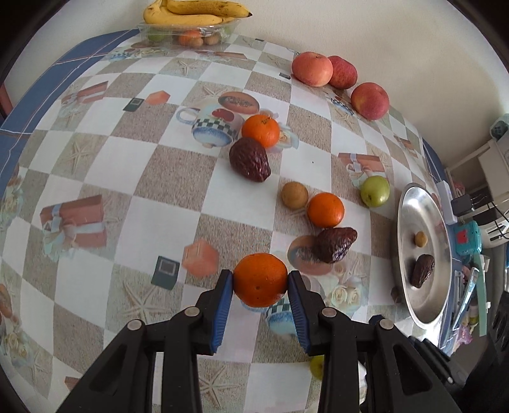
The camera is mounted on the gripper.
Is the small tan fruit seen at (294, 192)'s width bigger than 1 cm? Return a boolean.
True

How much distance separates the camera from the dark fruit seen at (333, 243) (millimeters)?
163 mm.

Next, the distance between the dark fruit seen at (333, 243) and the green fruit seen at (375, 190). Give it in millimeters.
98 mm.

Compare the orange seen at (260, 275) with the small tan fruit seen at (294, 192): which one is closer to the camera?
The orange.

